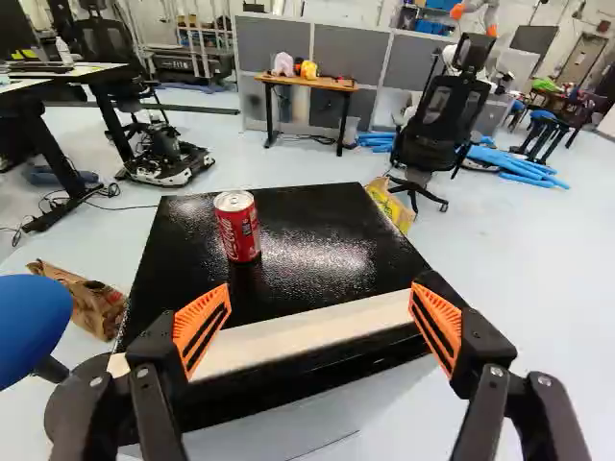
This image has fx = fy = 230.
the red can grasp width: 6 cm
